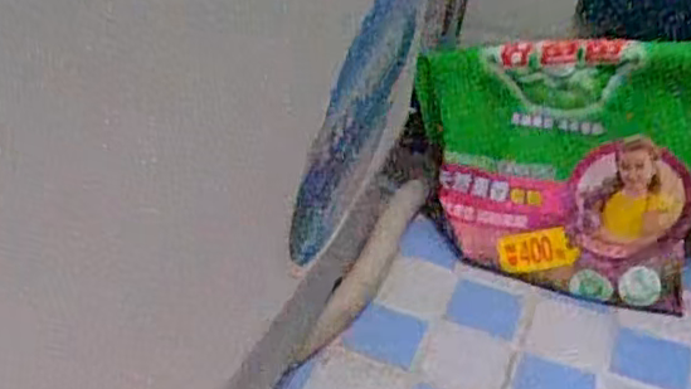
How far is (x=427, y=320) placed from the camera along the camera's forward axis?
0.733 m

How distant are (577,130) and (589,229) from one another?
0.096m

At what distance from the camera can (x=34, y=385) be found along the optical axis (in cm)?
60.9

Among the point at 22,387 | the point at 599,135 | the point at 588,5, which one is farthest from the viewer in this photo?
the point at 588,5

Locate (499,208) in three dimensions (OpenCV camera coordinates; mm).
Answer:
(154, 15, 794)

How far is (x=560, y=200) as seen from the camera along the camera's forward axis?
77.2cm

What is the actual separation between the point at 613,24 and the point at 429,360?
556mm

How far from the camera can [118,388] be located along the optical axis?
2.119 ft

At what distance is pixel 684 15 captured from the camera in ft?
3.391

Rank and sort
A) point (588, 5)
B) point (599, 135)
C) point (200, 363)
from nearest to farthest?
point (200, 363) → point (599, 135) → point (588, 5)

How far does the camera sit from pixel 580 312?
76.5 centimetres

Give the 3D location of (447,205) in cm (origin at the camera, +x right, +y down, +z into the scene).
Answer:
(10.4, 1.2, 80.7)

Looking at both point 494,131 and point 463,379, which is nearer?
point 463,379

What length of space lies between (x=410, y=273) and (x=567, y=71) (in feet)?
0.787

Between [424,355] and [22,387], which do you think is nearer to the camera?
[22,387]

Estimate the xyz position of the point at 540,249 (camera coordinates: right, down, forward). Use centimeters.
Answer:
(19.4, 5.6, 78.1)

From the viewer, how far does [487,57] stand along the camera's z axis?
76.2 centimetres

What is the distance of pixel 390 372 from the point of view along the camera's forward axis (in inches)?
26.45

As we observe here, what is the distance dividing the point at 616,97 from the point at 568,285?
18.6 cm

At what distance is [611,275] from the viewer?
0.757 metres

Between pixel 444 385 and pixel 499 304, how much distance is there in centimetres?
13.0

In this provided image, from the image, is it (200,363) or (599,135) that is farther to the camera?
(599,135)

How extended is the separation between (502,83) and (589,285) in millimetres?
214
